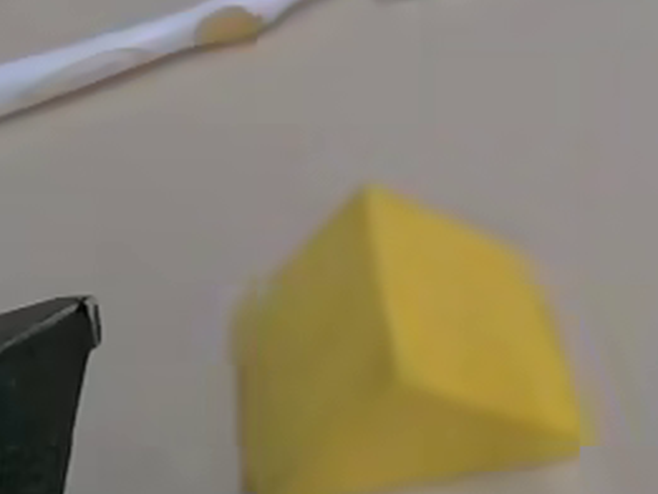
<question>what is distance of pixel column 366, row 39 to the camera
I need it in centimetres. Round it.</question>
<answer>About 28 cm.</answer>
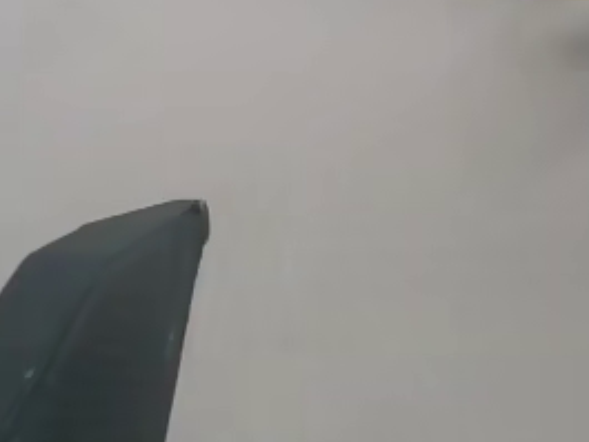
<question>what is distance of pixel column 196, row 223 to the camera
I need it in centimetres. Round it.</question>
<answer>About 10 cm.</answer>
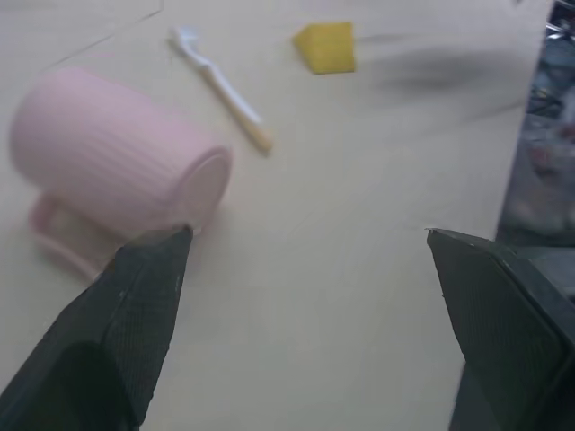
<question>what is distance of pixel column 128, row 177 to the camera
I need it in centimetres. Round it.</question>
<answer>About 16 cm.</answer>
